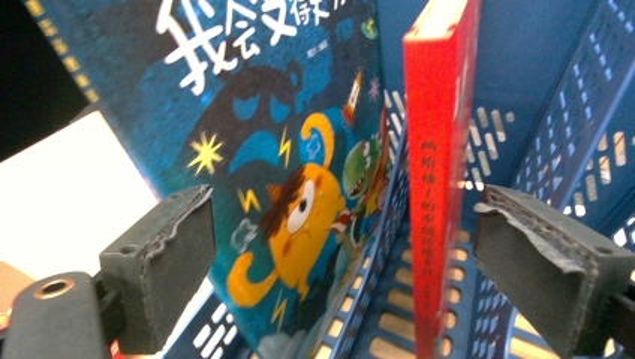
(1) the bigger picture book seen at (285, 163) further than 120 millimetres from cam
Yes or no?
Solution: Yes
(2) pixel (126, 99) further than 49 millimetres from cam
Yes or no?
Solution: Yes
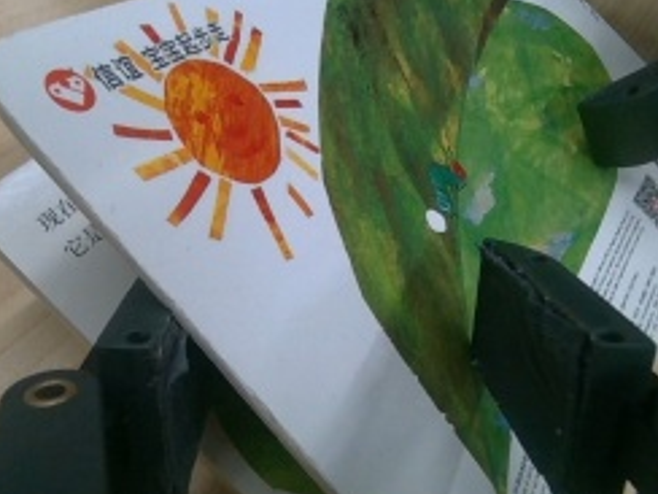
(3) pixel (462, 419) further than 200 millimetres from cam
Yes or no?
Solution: No
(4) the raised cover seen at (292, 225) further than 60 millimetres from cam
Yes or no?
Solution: Yes
